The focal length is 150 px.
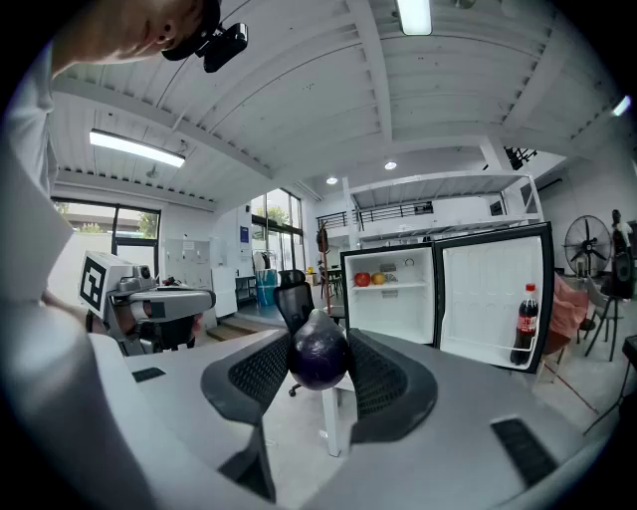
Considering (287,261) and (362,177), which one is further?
(287,261)

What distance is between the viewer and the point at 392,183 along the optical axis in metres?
1.158

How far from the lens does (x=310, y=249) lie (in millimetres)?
6217

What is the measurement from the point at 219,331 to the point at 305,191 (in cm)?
559.8

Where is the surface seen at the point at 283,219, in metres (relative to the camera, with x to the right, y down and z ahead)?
(-1.364, -1.329, 5.534)

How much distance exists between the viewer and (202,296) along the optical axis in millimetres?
152

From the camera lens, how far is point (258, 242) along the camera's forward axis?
14.537 ft

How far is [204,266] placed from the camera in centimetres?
251.8

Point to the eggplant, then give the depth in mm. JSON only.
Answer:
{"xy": [319, 352], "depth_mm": 93}

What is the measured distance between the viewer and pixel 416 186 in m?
1.187

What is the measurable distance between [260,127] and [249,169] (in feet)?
2.705

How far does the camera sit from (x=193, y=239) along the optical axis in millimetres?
2402

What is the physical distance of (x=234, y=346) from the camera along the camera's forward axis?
0.071 metres

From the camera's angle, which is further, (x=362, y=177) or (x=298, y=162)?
(x=362, y=177)

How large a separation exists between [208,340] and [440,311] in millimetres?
3248

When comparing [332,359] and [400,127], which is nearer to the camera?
[332,359]

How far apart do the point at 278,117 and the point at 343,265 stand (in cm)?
182.6

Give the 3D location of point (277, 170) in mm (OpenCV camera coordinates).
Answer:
(-715, -1432, 2322)
